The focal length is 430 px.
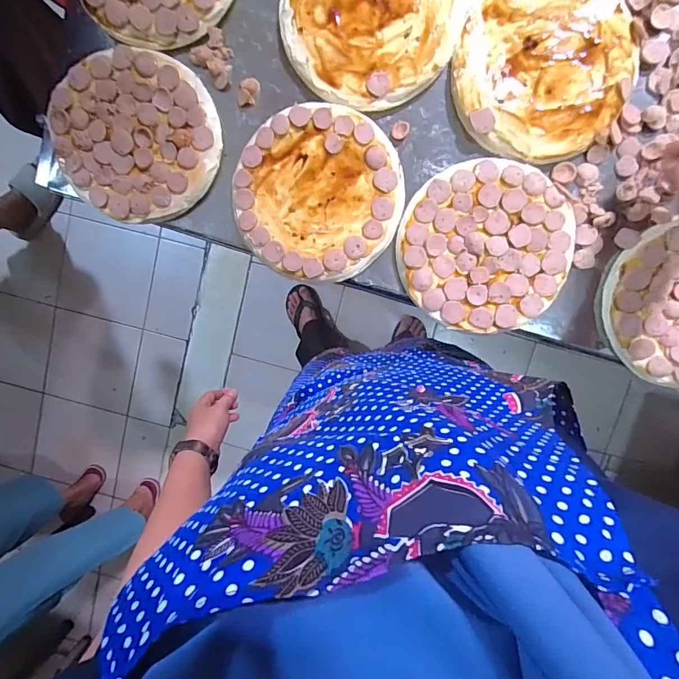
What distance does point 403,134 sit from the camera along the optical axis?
1.702ft

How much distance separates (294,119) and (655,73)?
413mm

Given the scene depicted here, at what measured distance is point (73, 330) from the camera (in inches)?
58.48

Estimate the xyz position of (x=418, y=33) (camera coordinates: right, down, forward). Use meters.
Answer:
(0.091, -0.351, 0.491)

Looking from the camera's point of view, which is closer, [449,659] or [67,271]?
[449,659]

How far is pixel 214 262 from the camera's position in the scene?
1384mm

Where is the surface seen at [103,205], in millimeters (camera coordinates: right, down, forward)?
(-298, -169, 540)

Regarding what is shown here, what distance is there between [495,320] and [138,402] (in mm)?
1324

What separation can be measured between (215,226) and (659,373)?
22.50 inches

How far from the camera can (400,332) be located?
4.333ft

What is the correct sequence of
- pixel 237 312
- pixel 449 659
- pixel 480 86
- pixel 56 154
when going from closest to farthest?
pixel 449 659
pixel 480 86
pixel 56 154
pixel 237 312

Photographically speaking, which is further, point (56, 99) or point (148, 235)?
point (148, 235)

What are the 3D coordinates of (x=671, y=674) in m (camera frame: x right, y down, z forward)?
(0.103, 0.104, 0.132)

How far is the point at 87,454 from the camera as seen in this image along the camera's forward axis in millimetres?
1616

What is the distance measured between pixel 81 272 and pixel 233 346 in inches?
23.32

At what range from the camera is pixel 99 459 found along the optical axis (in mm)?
1619

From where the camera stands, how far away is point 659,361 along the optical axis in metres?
0.500

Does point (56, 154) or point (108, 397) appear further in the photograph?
point (108, 397)

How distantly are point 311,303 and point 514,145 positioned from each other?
872mm

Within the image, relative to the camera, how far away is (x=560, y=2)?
18.72 inches

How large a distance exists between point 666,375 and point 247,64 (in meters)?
0.627

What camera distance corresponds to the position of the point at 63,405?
60.87 inches

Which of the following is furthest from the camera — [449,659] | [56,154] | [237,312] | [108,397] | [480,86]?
[108,397]
